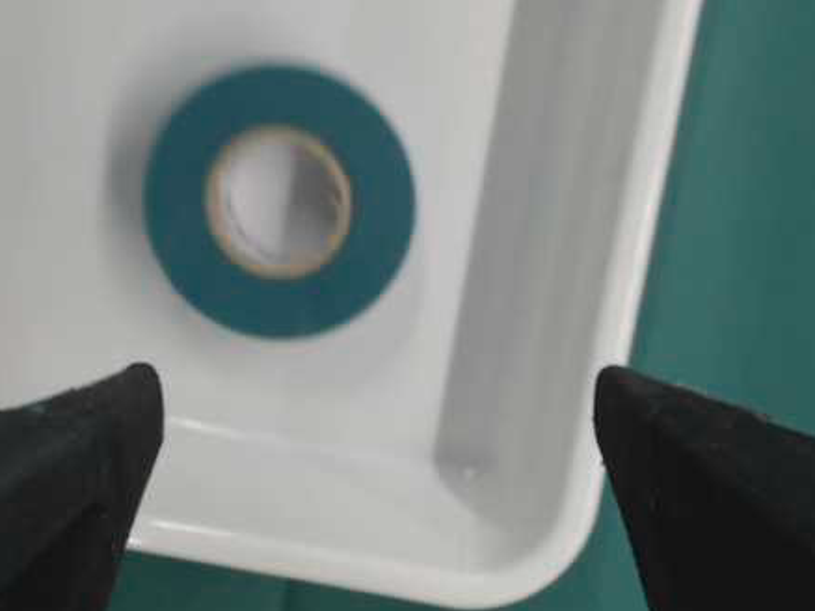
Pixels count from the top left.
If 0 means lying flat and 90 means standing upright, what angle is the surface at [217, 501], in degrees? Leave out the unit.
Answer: 76
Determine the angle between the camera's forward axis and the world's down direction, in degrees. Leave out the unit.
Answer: 9
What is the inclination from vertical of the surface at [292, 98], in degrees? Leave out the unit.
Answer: 88
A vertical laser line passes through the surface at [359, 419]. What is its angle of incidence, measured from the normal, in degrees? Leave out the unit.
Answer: 1
